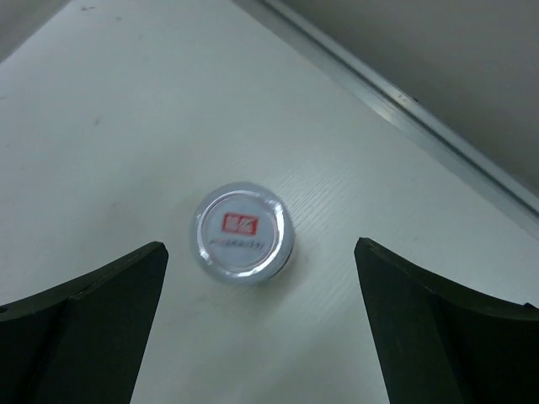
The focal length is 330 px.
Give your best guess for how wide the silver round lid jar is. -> approx. 2.4 inches
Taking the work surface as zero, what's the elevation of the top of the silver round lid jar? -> approx. 3.8 inches
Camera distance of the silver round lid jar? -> approx. 7.7 inches
